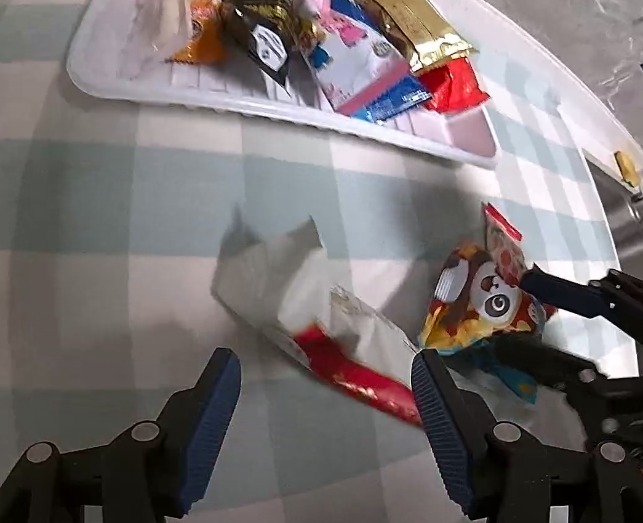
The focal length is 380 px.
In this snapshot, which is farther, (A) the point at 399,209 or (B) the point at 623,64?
(B) the point at 623,64

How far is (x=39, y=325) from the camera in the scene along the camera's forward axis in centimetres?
12.5

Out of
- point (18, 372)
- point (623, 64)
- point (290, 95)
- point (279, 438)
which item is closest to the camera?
point (18, 372)

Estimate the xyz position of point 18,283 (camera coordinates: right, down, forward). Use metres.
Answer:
(-0.127, 0.009, 0.123)

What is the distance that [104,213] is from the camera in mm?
154

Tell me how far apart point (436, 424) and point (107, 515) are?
0.254 feet

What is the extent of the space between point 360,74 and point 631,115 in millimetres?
859

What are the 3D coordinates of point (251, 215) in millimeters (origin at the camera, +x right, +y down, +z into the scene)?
(-35, -23, 188)

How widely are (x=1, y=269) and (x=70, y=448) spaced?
80 mm

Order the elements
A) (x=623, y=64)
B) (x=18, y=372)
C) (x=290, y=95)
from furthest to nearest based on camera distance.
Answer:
(x=623, y=64) > (x=290, y=95) > (x=18, y=372)

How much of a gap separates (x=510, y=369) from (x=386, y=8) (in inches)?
10.56

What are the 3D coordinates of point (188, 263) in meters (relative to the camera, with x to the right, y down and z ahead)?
(-0.059, 0.001, 0.164)

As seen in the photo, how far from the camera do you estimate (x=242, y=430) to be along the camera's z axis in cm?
15.5

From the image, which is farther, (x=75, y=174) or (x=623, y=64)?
(x=623, y=64)

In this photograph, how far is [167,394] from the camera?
0.144m

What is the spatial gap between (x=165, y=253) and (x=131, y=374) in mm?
55

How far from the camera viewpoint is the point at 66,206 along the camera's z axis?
146 millimetres

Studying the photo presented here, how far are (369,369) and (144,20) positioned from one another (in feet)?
0.798

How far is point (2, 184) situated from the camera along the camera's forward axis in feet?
0.443

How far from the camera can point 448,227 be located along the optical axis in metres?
0.256

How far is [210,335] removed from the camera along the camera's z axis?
161mm

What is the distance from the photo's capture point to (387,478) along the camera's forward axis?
17.7cm

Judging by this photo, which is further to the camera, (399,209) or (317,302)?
(399,209)
